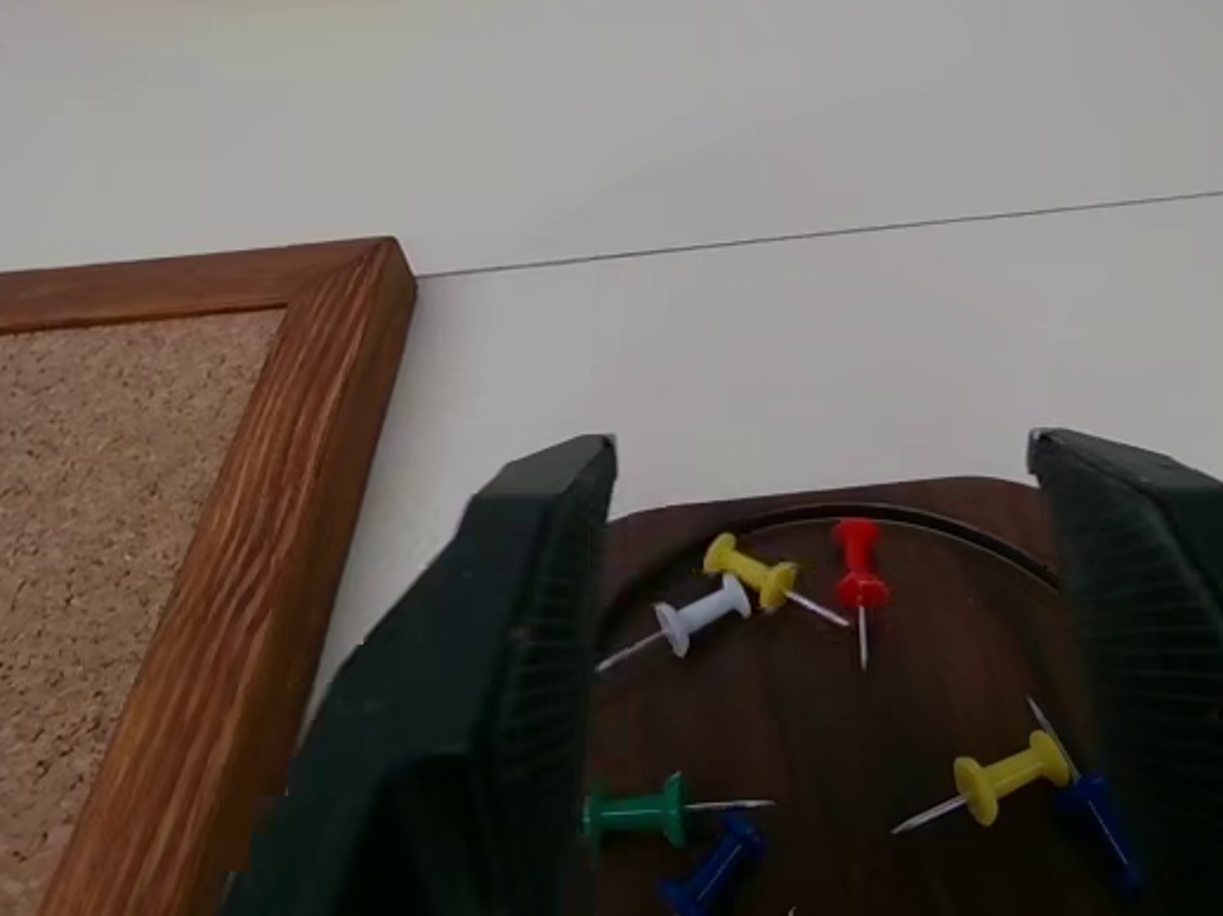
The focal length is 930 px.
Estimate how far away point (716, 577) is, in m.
0.146
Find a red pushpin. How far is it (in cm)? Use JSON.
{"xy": [860, 591], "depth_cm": 14.0}
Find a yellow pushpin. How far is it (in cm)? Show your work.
Pixel: (980, 782)
Endpoints: (891, 835), (1058, 747)
Size in the image = sqrt((1058 - 891)**2 + (835 - 747)**2) = 189 px
True size ~ 2.4 cm
Depth = focal length * true size / size in the image = 930 * 2.4 / 189 = 11.8 cm
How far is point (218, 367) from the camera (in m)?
0.177
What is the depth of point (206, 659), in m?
0.133
